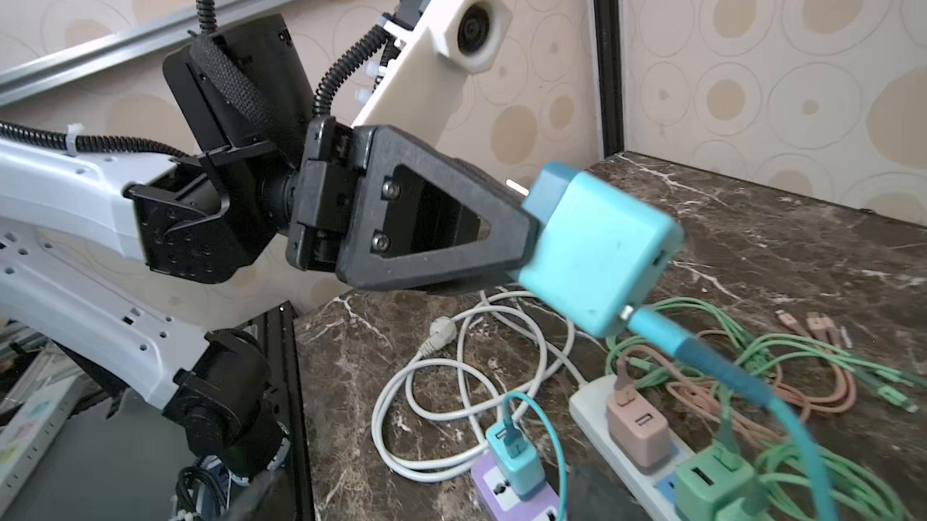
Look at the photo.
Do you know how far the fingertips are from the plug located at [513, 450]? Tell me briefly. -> About 0.216 metres from the plug located at [513, 450].
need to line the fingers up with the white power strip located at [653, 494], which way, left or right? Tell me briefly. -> Easy: right.
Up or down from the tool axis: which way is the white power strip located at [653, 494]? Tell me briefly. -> Shift down.
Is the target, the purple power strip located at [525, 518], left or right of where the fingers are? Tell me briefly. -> The answer is right.
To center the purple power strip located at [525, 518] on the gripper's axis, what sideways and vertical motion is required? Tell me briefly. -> Move the gripper 0.075 metres right and 0.210 metres down.
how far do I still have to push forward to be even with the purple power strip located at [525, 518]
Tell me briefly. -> Approx. 0.123 metres.
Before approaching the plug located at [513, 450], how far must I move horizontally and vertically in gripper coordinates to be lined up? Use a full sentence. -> It's 0.064 metres right and 0.155 metres down in the gripper's frame.
